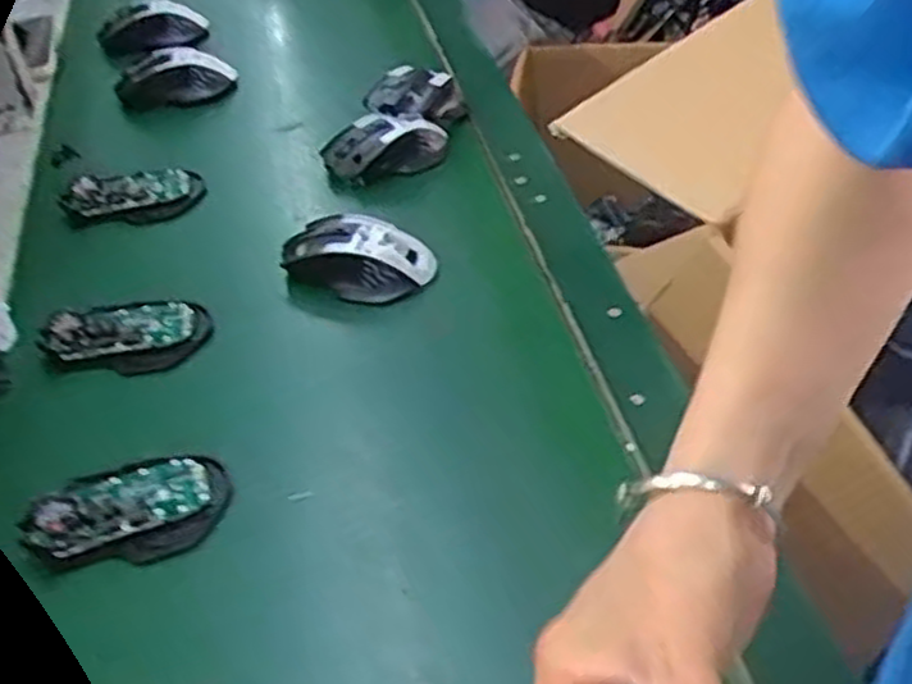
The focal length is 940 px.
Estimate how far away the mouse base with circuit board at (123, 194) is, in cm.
81.2
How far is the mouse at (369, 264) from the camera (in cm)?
71.4
